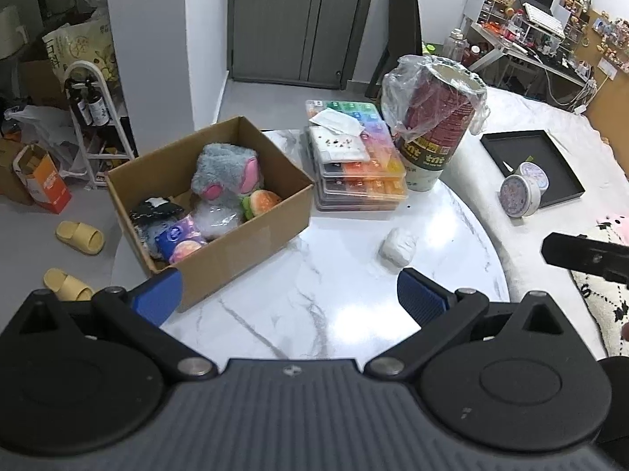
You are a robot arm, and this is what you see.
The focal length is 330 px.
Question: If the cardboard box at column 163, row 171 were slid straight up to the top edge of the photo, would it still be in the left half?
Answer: yes

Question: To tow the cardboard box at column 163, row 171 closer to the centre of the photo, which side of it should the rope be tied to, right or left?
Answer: right

